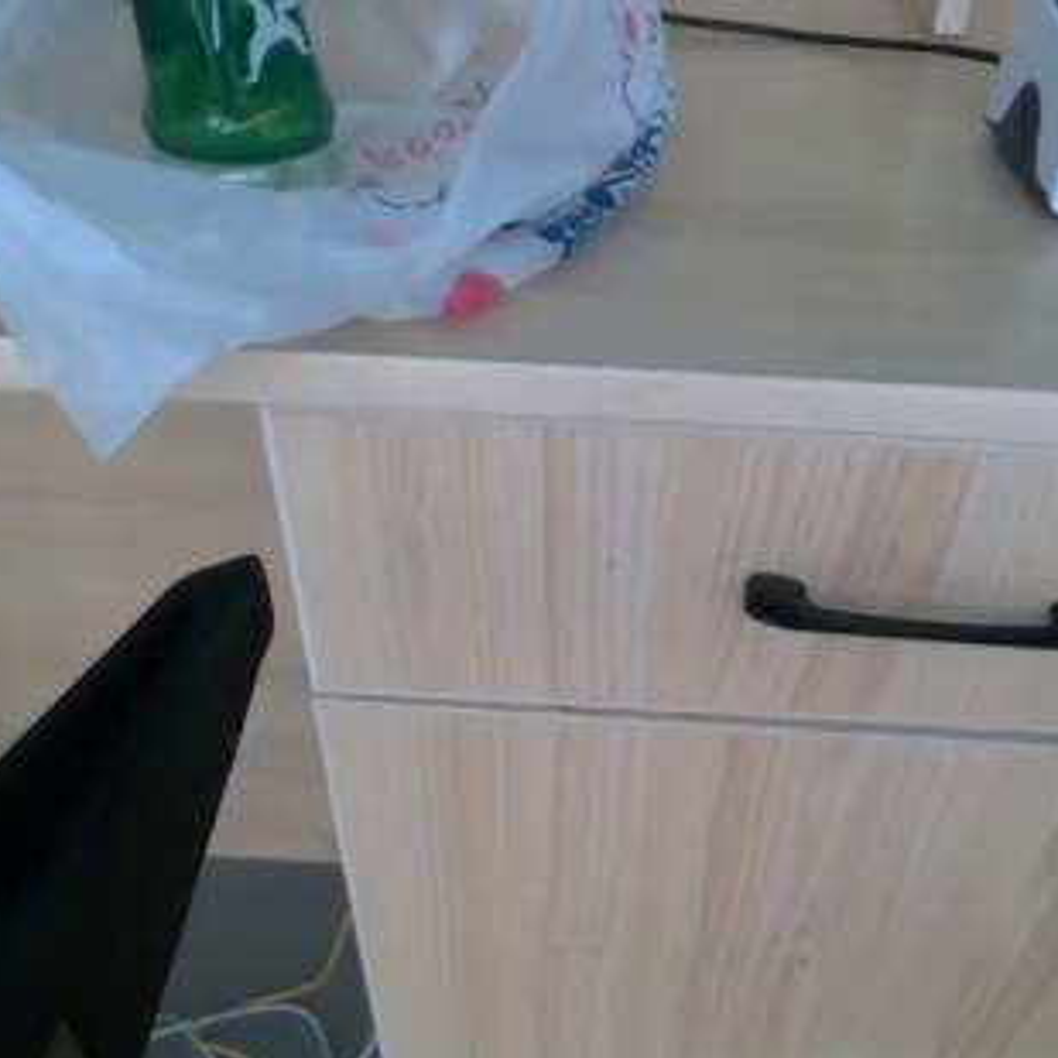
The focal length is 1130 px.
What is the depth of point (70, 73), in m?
0.368
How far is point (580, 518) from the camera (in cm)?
37.1
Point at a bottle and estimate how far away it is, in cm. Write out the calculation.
Position in the image: (237, 114)
Edge pixels: (148, 94), (326, 94)
Size in the image = 326 − 148 = 178 px
Actual size ≈ 6.0 cm
Distance from the camera = focal length × actual size ÷ size in the image = 1130 × 6.0 ÷ 178 = 38.1 cm
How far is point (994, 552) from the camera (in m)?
0.377
